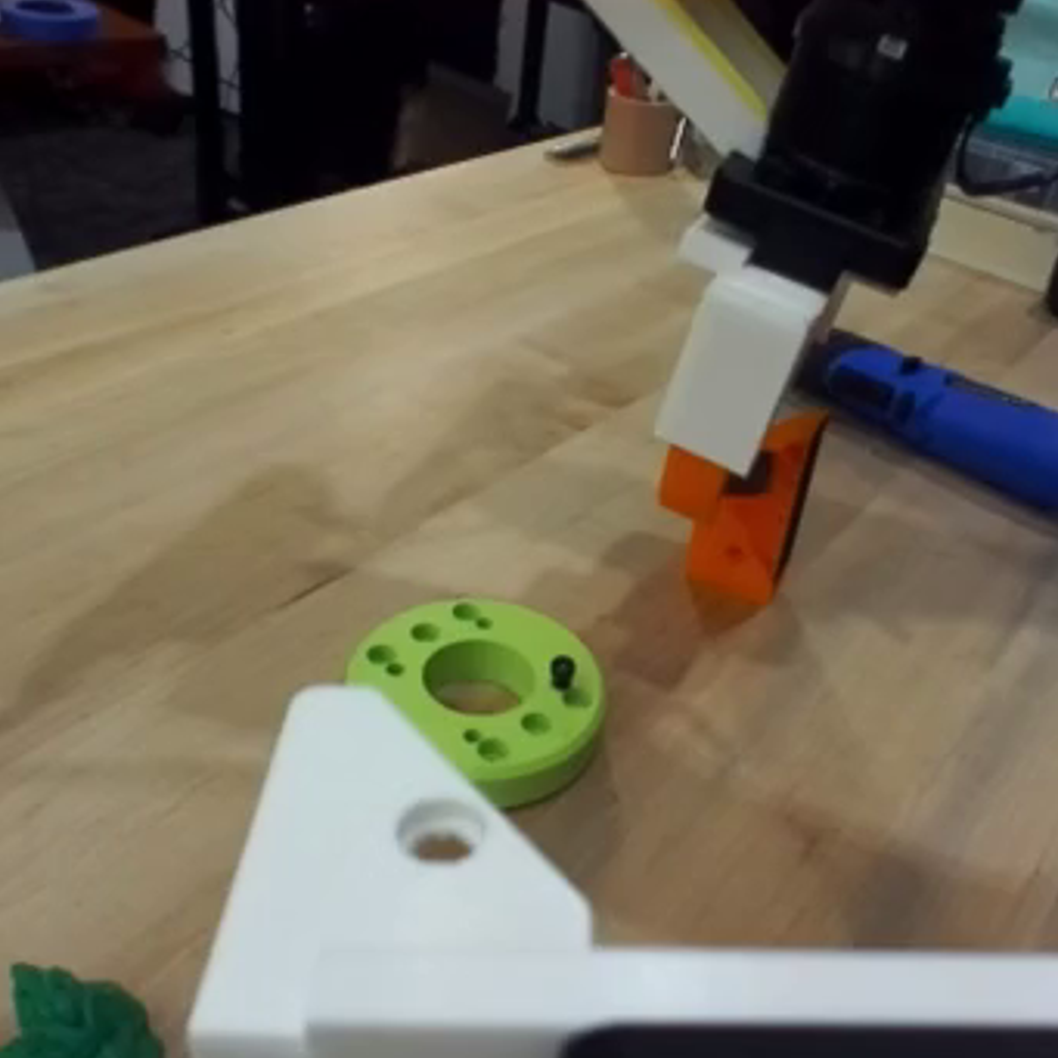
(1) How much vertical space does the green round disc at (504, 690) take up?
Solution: It's 2.7 centimeters tall.
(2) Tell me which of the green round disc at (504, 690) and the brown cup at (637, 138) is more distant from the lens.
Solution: The brown cup sits farther back.
